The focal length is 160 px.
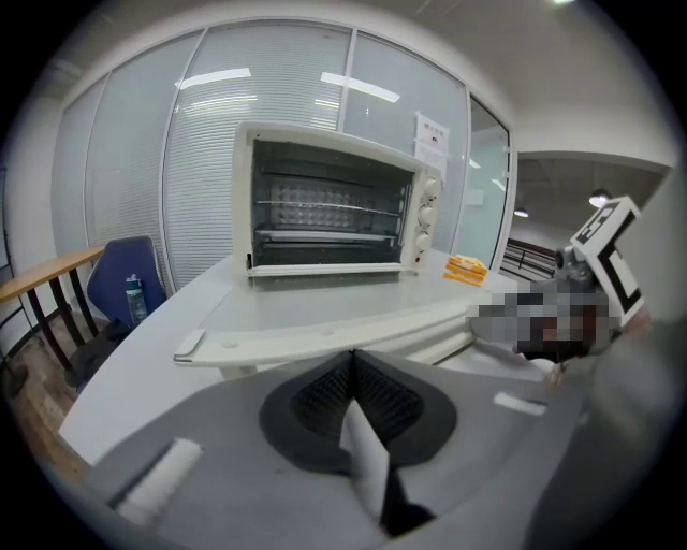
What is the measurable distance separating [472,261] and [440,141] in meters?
1.138

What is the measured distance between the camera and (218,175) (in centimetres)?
66.4

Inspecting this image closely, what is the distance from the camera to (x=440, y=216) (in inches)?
43.80

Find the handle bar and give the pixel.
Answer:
(441,348)

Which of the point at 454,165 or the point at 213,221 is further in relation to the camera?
the point at 454,165

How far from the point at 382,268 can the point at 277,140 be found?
12.01 inches

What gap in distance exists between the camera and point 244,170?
195 millimetres

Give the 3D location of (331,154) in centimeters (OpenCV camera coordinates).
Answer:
(-2.3, -21.1, 24.9)

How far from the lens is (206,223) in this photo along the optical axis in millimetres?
735

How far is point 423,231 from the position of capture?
13.48 inches

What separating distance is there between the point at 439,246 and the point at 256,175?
1.359 meters

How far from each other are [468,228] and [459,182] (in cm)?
50.7

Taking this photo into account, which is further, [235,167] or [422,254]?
[422,254]

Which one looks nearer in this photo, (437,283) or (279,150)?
(279,150)

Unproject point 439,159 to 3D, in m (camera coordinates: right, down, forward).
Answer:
(0.699, -0.832, 0.937)

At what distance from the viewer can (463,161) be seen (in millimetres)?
983

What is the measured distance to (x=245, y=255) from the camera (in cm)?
23.9

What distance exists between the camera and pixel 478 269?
1.109 feet
